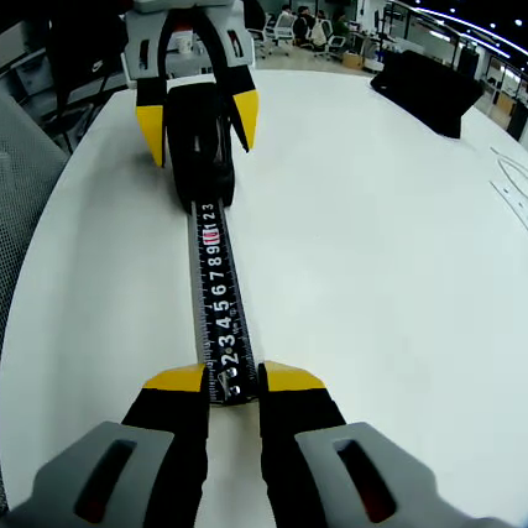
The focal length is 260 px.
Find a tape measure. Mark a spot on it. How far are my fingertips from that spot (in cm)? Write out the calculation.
Where the fingertips would meet: at (234, 361), depth ≈ 12.5 cm
Tape measure: at (229, 359), depth ≈ 12.0 cm
Forward = object depth − fingertip depth = 12.0 − 12.5 = -0.5 cm
Right of the fingertips ≈ -0.3 cm
Down from the fingertips ≈ -0.4 cm
Distance = √(forward² + right² + down²) = √((-0.5)² + (-0.3)² + (-0.4)²) = 0.7 cm
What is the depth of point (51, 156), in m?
0.27
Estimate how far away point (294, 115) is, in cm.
31.7
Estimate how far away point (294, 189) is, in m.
0.21
